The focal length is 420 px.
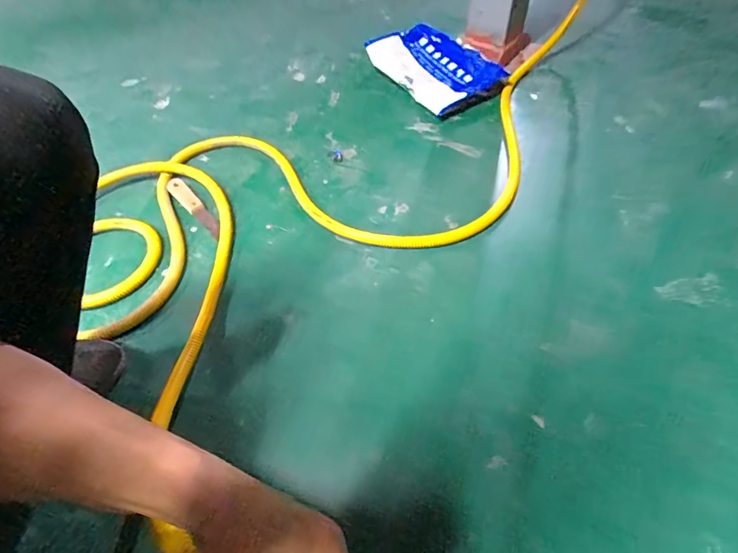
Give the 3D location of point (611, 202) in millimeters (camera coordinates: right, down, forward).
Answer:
(412, -126, 713)

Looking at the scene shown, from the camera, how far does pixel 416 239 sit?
65.8cm

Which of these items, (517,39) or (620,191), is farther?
(517,39)

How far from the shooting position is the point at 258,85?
3.390ft

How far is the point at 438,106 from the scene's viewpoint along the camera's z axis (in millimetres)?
867

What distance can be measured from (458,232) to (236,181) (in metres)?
0.43

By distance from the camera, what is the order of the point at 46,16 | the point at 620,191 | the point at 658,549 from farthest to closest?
the point at 46,16, the point at 620,191, the point at 658,549

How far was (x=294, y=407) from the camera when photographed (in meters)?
0.53

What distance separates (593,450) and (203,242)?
2.044 feet

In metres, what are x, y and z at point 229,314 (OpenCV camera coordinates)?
(-0.199, 0.055, 0.599)

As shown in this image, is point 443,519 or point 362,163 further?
point 362,163

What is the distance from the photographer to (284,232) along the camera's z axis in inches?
27.48

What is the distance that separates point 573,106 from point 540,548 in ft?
2.58

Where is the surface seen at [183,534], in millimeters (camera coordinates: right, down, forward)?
(-130, 181, 295)

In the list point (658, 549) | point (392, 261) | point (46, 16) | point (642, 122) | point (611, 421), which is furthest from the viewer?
point (46, 16)

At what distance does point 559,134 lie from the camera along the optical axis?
32.54 inches

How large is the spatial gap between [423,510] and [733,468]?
0.33 metres

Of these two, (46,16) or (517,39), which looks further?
(46,16)

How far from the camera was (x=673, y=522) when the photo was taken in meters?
0.42

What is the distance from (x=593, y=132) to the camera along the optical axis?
2.700 feet

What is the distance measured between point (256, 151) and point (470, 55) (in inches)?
20.07

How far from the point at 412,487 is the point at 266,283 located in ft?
1.14

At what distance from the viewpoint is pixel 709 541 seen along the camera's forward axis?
1.354ft
